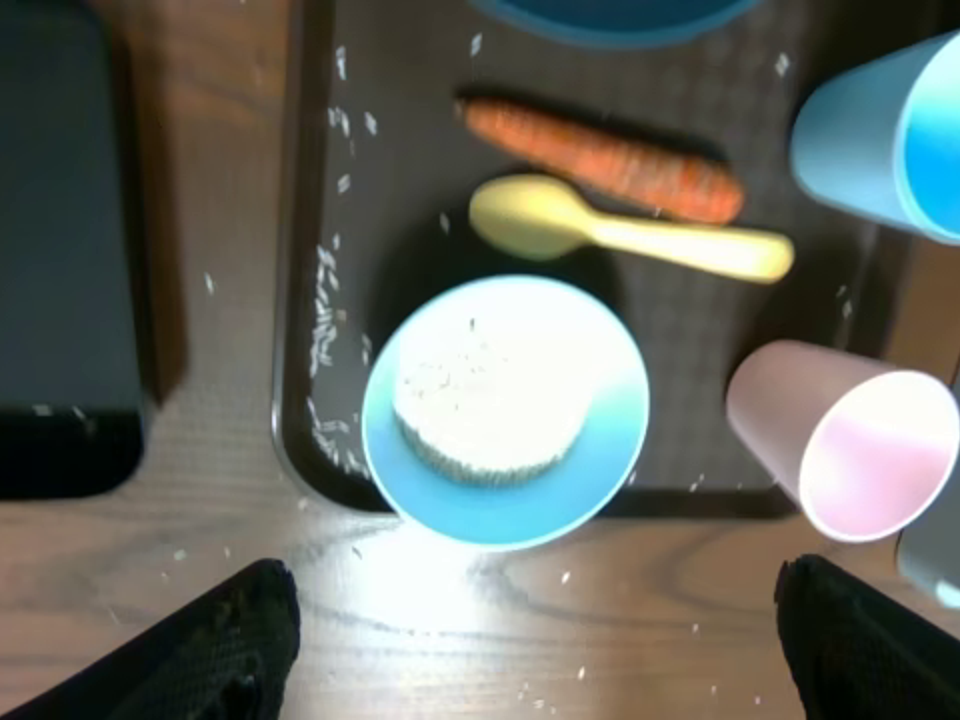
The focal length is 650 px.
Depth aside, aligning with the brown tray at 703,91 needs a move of 76 mm right and 53 mm up.
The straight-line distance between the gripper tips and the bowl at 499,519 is 208 mm.
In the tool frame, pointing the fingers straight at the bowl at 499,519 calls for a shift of 16 mm left and 124 mm down.
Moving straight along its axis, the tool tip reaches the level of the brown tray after 244 mm.
